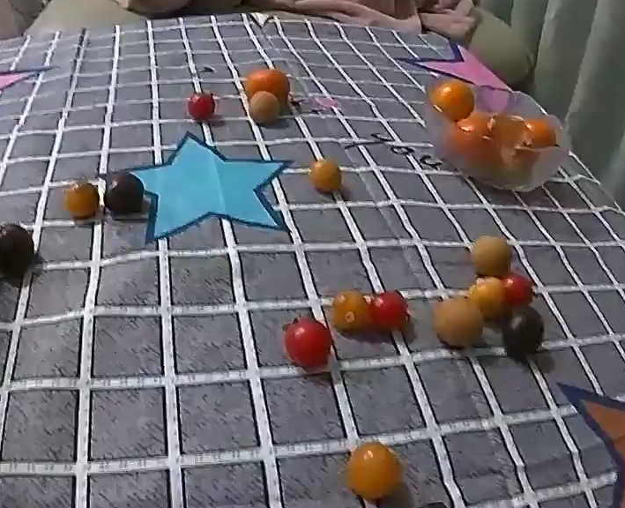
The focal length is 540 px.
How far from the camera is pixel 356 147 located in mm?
423

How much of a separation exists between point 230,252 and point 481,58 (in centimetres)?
85.9

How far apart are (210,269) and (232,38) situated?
15.87 inches

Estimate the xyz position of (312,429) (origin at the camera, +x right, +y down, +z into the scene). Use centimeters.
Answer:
(0.2, 7.5, 22.9)

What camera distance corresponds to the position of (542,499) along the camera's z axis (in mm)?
218

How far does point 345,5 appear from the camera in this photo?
3.067 ft

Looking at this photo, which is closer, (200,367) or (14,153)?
(200,367)

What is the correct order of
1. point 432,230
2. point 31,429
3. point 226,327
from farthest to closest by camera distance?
point 432,230, point 226,327, point 31,429

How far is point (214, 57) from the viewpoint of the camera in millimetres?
548

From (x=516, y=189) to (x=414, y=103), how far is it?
0.16 metres

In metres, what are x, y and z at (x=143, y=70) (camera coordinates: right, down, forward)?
(-0.159, -0.189, 0.508)

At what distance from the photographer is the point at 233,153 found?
39.5 centimetres

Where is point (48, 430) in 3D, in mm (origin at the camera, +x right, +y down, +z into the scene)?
(-111, 74, 202)

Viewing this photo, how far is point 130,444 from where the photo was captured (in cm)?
20.7

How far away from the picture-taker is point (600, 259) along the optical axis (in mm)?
375

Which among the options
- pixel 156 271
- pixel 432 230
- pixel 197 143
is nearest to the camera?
pixel 156 271

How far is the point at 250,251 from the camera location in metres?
0.31

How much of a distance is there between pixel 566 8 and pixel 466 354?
0.92 m

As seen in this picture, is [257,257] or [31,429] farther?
[257,257]

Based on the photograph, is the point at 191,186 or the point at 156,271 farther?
the point at 191,186

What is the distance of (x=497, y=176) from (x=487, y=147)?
0.02 m

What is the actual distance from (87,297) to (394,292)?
0.16 meters

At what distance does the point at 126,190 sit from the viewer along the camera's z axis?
1.045 feet
